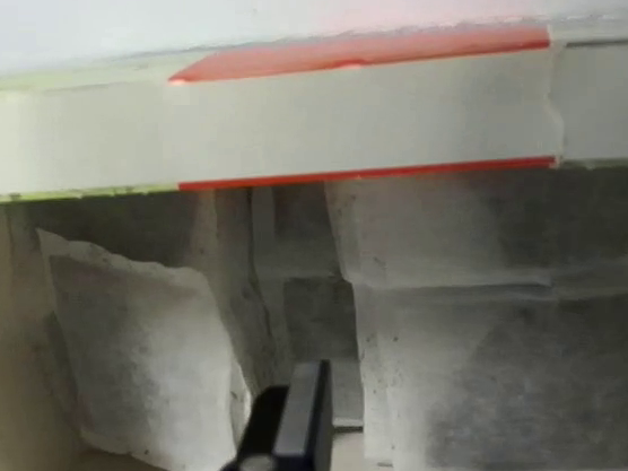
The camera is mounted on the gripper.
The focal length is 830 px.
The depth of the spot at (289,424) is 14 centimetres.
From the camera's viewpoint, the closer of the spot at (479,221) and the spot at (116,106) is the spot at (116,106).
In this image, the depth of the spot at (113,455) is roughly 26 centimetres.
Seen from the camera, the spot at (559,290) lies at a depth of 20 centimetres.
